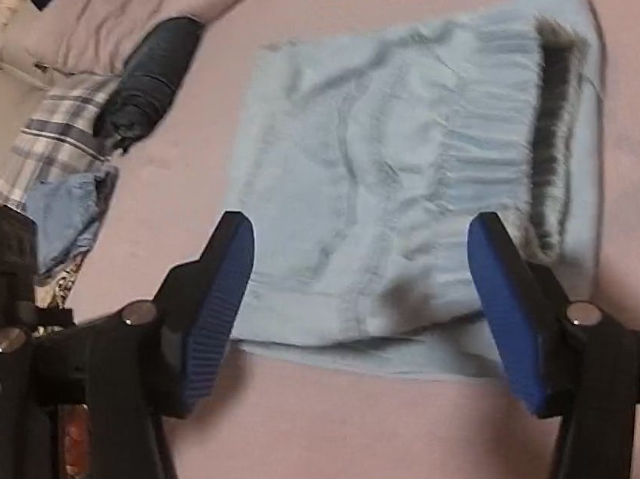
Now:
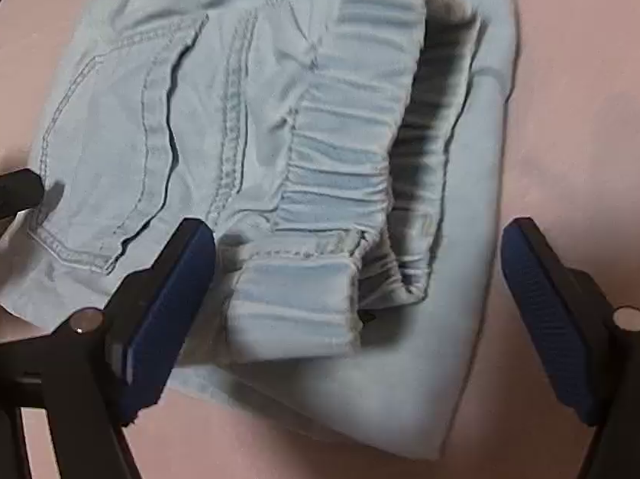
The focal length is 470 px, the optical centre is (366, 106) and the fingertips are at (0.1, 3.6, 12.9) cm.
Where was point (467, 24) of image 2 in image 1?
[571, 44]
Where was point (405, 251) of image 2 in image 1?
[542, 224]
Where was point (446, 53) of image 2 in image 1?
[558, 69]
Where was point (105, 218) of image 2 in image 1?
[303, 243]
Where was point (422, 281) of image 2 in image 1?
[555, 246]
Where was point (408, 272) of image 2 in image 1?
[545, 240]
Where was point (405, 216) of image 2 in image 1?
[540, 199]
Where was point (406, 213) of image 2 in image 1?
[540, 196]
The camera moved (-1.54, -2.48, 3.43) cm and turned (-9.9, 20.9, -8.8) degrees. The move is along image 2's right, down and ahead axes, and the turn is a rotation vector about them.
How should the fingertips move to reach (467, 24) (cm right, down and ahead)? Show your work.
Same point in image 1: (571, 44)
Lens distortion: too large to triangulate
Estimated depth ≈ 15.3 cm
Right of the camera ≈ 3.4 cm
Down from the camera ≈ -2.8 cm
From the fingertips = (right, down, depth) − fingertips = (3.4, -2.8, 15.3) − (0.1, 3.6, 12.9) = (3.3, -6.4, 2.4) cm
Between the fingers? no
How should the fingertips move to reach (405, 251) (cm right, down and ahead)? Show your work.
Same point in image 1: (542, 224)
Lens distortion: significant, but it mostly cancels in the depth
Without the rotation = (542, 224) rotated by (9.9, -20.9, 8.8) degrees = (349, 146)
Shift in y = 146 − 251 = -105 px
Pixels from centre = 146 − 106 = 40 px
Depth = (focal length × move down − pixels from centre × move ahead) / shift = (470 × (-2.48) − 40 × 3.43) / (-105) = (-1165.6 − 137.2) / (-105) = -1302.8 / (-105) = 12.4 cm
Right of the camera ≈ 1.1 cm
Down from the camera ≈ 4.0 cm
From the fingertips = (right, down, depth) − fingertips = (1.1, 4.0, 12.4) − (0.1, 3.6, 12.9) = (1.0, 0.4, -0.5) cm
Between the fingers? yes
